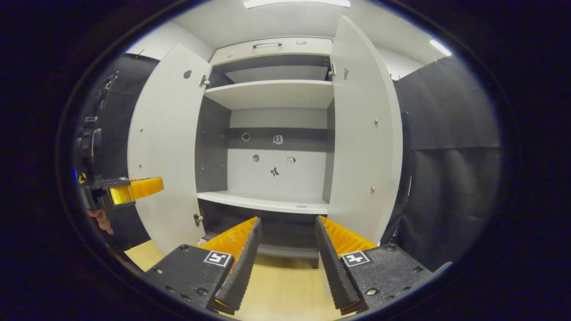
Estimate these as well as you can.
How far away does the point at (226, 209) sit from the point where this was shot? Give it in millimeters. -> 669 mm.
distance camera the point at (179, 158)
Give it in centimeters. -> 36.7 cm.
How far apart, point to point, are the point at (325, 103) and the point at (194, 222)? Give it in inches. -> 30.7 in.
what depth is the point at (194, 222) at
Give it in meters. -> 0.417 m.
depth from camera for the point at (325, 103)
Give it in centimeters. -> 57.0 cm.
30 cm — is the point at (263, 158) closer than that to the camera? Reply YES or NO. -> NO.
